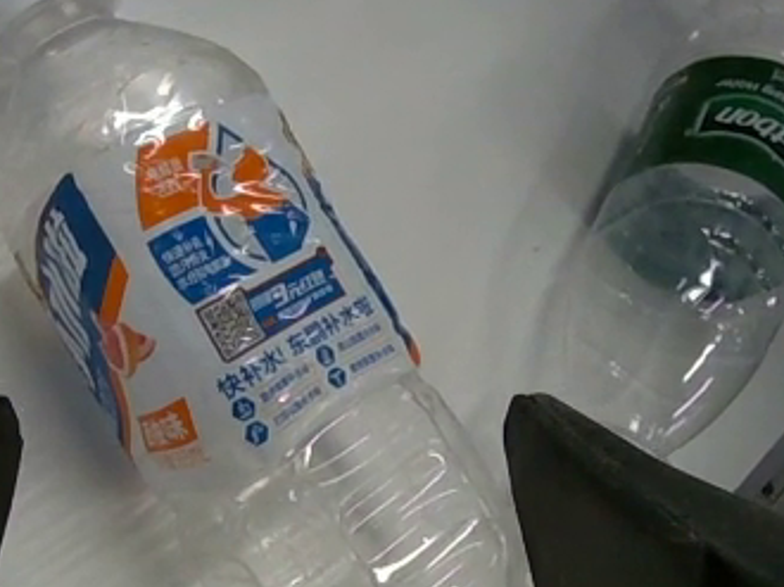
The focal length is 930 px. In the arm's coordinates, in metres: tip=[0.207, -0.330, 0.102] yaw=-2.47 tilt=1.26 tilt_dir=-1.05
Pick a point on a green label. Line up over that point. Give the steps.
Green label: at (759, 120)
Spot straight below the gripper: (157, 462)
Offset right in the picture ≈ 0.185 m
Offset up in the picture ≈ 0.116 m
Picture right, in the arm's axes = (cos(yaw), sin(yaw)) = (cos(-2.47), sin(-2.47)) = (-0.783, -0.622)
Picture up, in the arm's axes = (-sin(yaw), cos(yaw)) = (0.622, -0.783)
Move = offset right × picture right + offset up × picture up = 0.185 × (-0.783, -0.622) + 0.116 × (0.622, -0.783) = (-0.073, -0.206) m
New position = tip + move = (0.207, -0.330) + (-0.073, -0.206) = (0.134, -0.536) m
Distance to move = √((-0.073)² + (-0.206)²) = 0.219 m
Lined up to begin with (within 0.02 m)? 0.219 ≥ 0.02, so no
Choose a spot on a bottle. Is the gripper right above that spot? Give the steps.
Bottle: at (231, 331)
Spot straight below the gripper: (157, 462)
Offset right in the picture ≈ 0.008 m
Offset up in the picture ≈ 0.023 m
Picture right, in the arm's axes = (cos(yaw), sin(yaw)) = (cos(-2.47), sin(-2.47)) = (-0.783, -0.622)
Picture up, in the arm's axes = (-sin(yaw), cos(yaw)) = (0.622, -0.783)
Move = offset right × picture right + offset up × picture up = 0.008 × (-0.783, -0.622) + 0.023 × (0.622, -0.783) = (0.008, -0.023) m
New position = tip + move = (0.207, -0.330) + (0.008, -0.023) = (0.215, -0.353) m
Distance to move = √(0.008² + (-0.023)²) = 0.024 m
Lined up (within 0.02 m)? 0.024 ≥ 0.02, so no
